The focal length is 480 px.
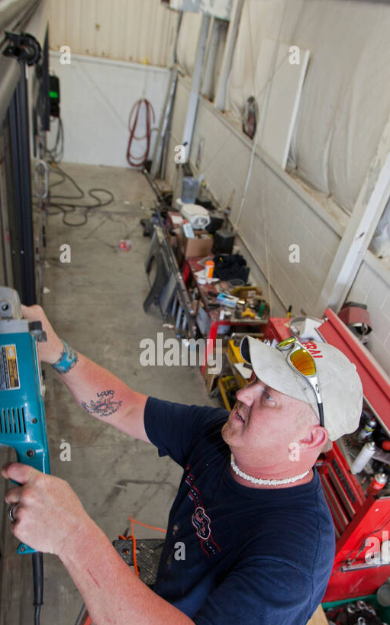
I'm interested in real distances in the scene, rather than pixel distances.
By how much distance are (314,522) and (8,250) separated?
7.94 ft

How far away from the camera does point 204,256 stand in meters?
5.82

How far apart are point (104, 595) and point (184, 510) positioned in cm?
68

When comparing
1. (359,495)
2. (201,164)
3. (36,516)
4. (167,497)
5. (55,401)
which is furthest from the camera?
(201,164)

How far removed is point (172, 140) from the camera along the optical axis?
10342 millimetres

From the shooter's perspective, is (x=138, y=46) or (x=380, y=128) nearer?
(x=380, y=128)

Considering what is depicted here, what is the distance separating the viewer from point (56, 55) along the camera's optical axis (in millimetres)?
10005

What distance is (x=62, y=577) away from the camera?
276 cm

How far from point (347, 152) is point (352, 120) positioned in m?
0.23

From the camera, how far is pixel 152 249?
6.61 m

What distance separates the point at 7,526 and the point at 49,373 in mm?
2270

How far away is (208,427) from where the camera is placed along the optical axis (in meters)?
1.85

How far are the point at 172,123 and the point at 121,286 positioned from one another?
529 cm

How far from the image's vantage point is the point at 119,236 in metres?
7.79

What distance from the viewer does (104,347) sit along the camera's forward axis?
16.6 ft

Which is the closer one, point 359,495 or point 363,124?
point 359,495

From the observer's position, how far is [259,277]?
18.8 ft

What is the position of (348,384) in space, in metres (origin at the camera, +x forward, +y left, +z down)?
(1.54, -0.49, 0.24)

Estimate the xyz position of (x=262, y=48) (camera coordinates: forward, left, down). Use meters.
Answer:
(6.24, -0.78, -3.02)

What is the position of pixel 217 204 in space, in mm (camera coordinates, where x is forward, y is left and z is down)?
(7273, -307, -1501)

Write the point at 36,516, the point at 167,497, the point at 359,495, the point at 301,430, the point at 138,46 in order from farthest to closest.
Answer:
1. the point at 138,46
2. the point at 167,497
3. the point at 359,495
4. the point at 301,430
5. the point at 36,516

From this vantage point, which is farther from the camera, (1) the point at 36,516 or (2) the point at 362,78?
(2) the point at 362,78

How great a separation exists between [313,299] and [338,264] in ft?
1.98
